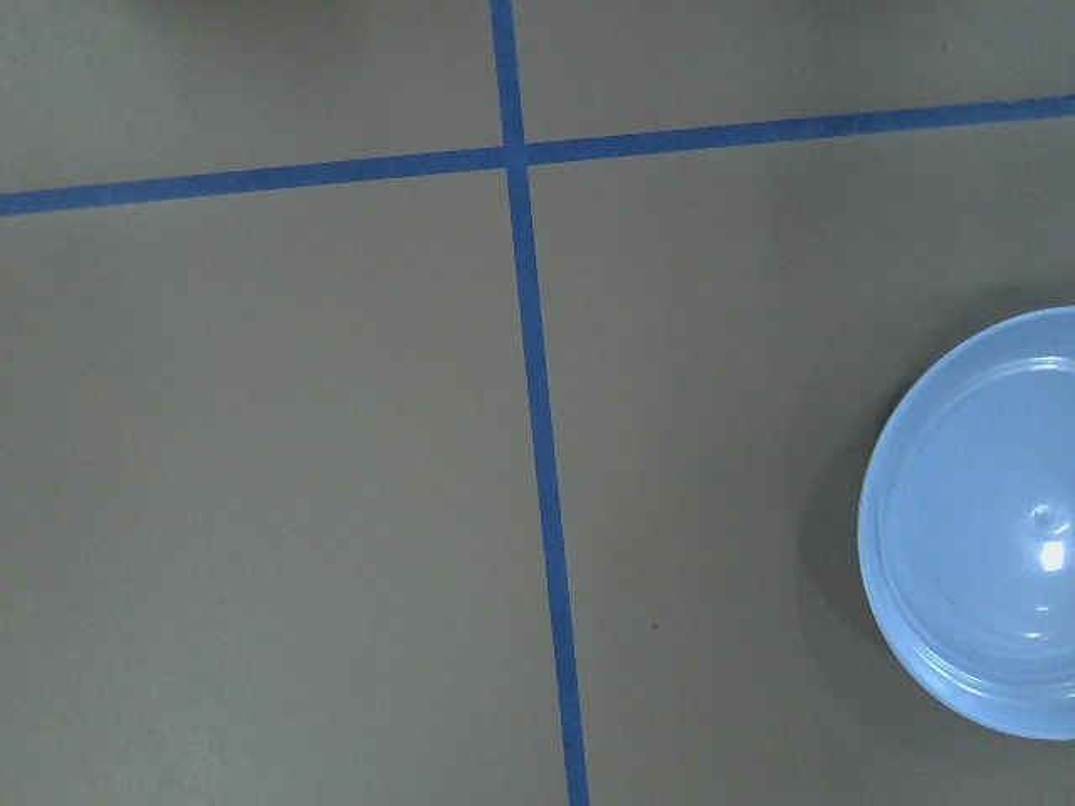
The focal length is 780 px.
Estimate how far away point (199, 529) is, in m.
0.372
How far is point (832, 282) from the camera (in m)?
0.371
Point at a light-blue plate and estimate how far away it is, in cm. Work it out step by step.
Position in the image: (991, 539)
Endpoints: (965, 341), (965, 716)
Span in pixels = 716 - 341 = 375 px
Actual span: about 17.7 cm
Depth = focal length * actual span / span in pixels = 780 * 17.7 / 375 = 36.8 cm
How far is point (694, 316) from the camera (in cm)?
37.0
